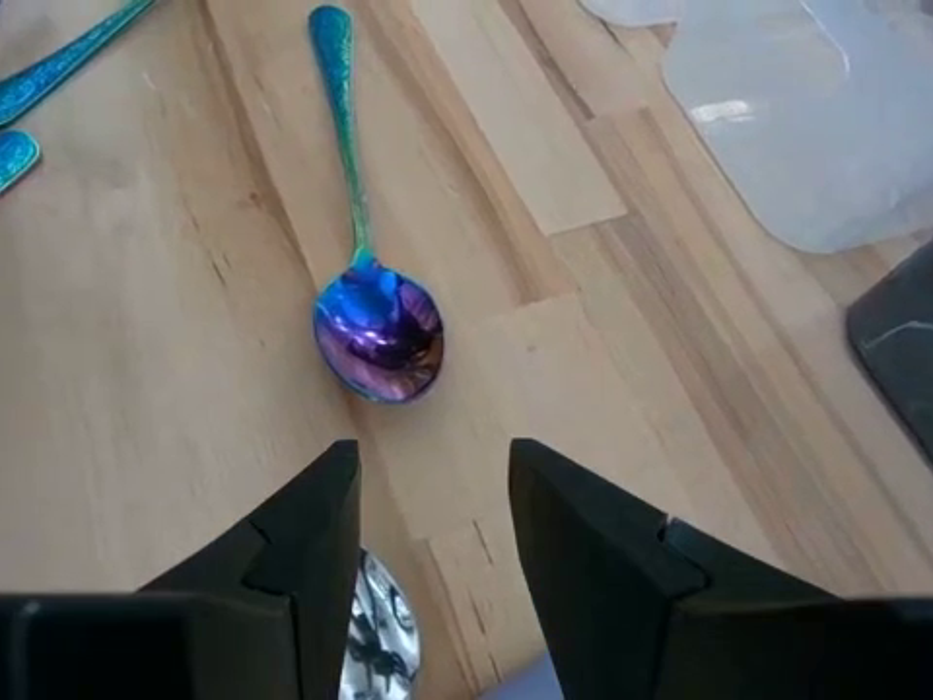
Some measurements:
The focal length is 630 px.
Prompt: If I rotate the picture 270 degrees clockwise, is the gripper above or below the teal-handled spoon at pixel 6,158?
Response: above

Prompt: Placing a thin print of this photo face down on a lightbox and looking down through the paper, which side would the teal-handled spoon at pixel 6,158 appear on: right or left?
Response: right

